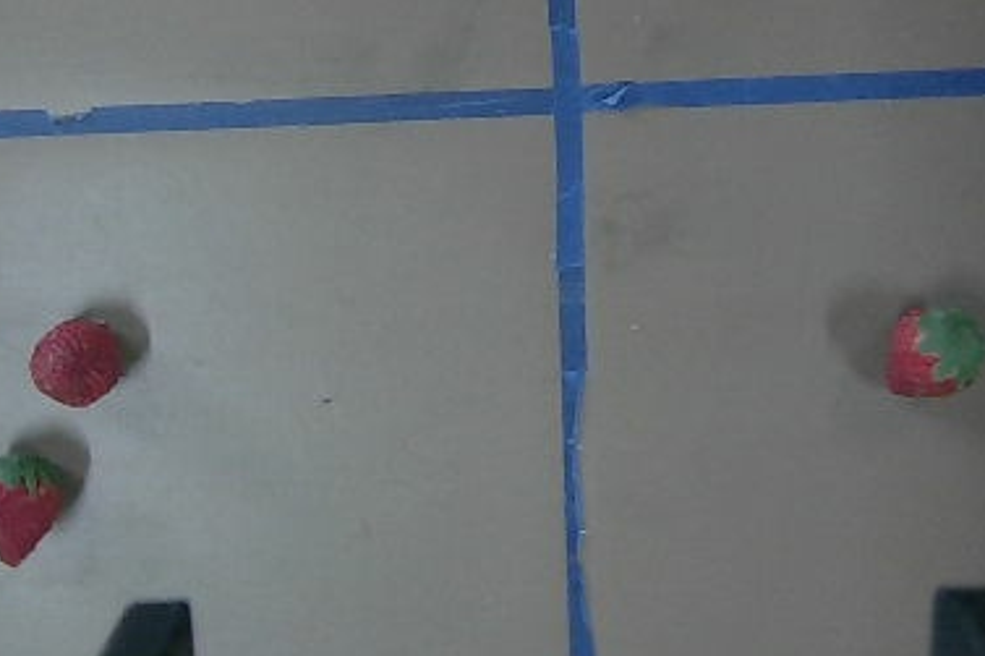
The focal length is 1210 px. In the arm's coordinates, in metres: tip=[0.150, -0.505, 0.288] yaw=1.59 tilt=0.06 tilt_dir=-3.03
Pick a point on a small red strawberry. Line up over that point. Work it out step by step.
Small red strawberry: pixel (939, 346)
Going straight down, the gripper lands at: (509, 308)
Gap right in the image ~ 0.150 m
Gap up in the image ~ -0.013 m
Image right, in the arm's axes = (cos(yaw), sin(yaw)) = (cos(1.59), sin(1.59)) = (-0.019, 1.000)
Image up, in the arm's axes = (-sin(yaw), cos(yaw)) = (-1.000, -0.019)
Move = gap right * image right + gap up * image up = 0.150 * (-0.019, 1.000) + (-0.013) * (-1.000, -0.019) = (0.010, 0.150) m
New position = tip + move = (0.150, -0.505) + (0.010, 0.150) = (0.160, -0.355) m
Length of the move = sqrt(0.010**2 + 0.150**2) = 0.150 m
Lined up before the move (within 0.02 m)? 0.150 >= 0.02, so no
